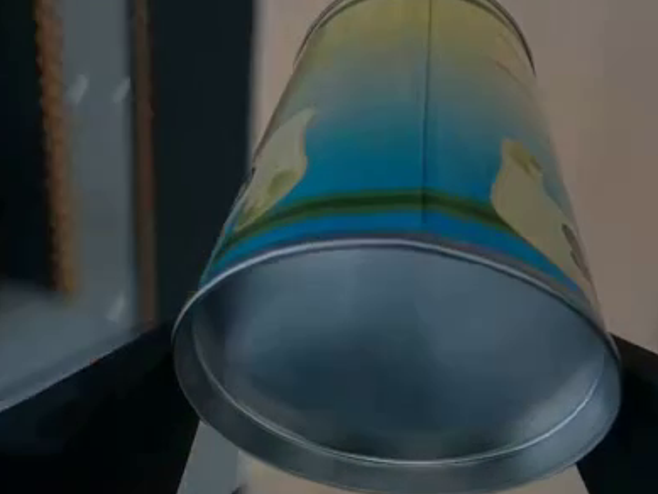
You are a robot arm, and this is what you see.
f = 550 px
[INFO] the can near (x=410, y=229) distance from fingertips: 4.1 cm
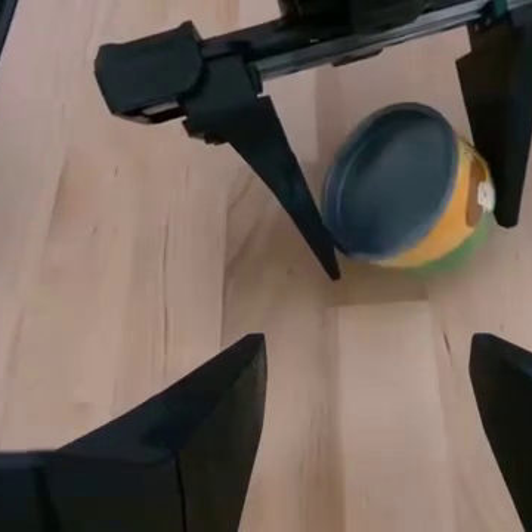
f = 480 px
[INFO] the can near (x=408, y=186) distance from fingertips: 8.7 cm
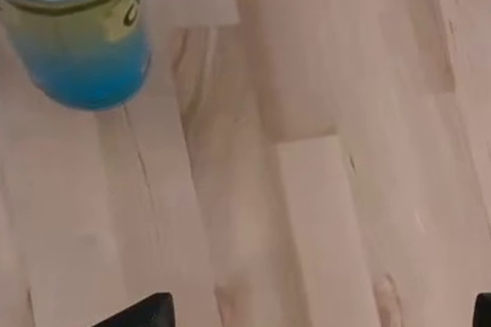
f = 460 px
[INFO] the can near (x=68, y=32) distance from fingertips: 15.6 cm
